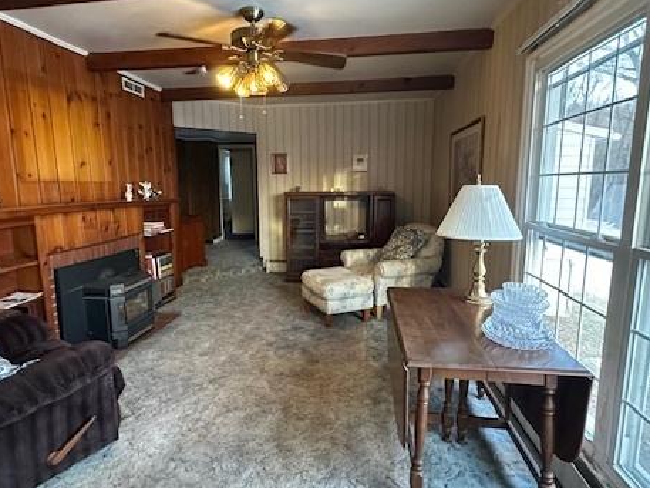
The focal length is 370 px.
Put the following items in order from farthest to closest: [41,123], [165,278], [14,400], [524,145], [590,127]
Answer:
[165,278] → [41,123] → [524,145] → [590,127] → [14,400]

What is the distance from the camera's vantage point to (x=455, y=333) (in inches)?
66.9

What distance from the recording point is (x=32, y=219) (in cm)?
257

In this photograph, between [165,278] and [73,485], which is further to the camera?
[165,278]

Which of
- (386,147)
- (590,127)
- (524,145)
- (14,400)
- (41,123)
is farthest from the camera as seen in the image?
(386,147)

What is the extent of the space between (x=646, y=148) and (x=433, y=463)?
63.1 inches

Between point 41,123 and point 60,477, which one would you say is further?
point 41,123

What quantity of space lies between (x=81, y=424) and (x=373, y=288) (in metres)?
2.57

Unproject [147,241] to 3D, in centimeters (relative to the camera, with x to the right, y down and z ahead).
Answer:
(-212, -4, 429)

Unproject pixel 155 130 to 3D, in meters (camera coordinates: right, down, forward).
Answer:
(-2.07, -1.39, 4.39)

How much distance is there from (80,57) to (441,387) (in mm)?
4056

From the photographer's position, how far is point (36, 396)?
1487 mm

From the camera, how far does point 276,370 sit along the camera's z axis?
107 inches

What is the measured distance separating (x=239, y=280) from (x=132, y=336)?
6.91 ft

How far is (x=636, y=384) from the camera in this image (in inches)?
55.9

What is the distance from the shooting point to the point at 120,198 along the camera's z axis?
382 cm

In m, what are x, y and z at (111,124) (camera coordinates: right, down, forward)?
(-2.19, -1.23, 3.66)

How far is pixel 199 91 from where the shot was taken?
4.36 m

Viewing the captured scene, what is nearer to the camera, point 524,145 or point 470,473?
point 470,473

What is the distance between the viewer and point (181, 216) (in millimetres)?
5563

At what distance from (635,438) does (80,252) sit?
11.8 feet

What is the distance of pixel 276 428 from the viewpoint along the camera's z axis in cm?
208

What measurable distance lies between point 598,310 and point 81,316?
3.48 meters
